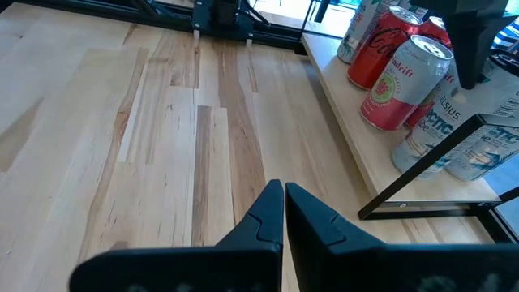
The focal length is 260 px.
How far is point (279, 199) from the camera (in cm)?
8.4
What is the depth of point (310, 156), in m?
0.384
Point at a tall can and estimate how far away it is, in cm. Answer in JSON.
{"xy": [417, 67], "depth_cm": 31.4}
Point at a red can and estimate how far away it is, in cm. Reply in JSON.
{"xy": [399, 23], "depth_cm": 37.3}
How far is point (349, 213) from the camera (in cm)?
33.4
